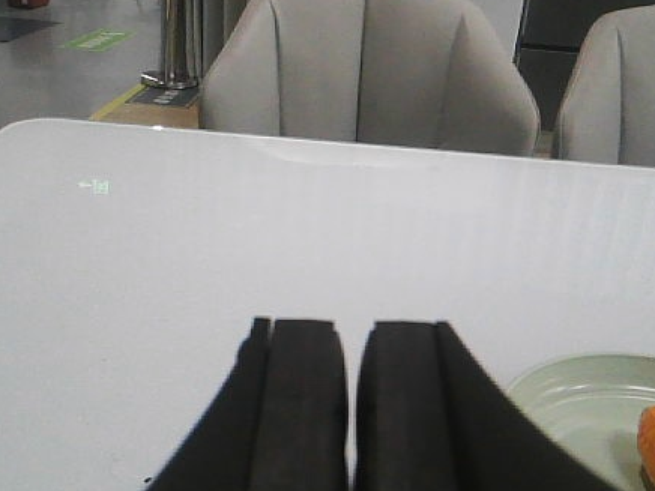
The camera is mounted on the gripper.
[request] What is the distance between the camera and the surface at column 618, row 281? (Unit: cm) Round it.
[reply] Around 59 cm
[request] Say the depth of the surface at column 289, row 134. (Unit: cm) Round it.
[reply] Around 112 cm
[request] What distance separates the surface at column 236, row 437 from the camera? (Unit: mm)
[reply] Around 83 mm
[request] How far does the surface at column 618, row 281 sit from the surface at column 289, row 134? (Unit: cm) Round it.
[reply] Around 63 cm
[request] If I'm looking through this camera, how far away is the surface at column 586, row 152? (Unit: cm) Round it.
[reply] Around 108 cm
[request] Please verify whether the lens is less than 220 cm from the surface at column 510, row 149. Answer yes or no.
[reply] Yes
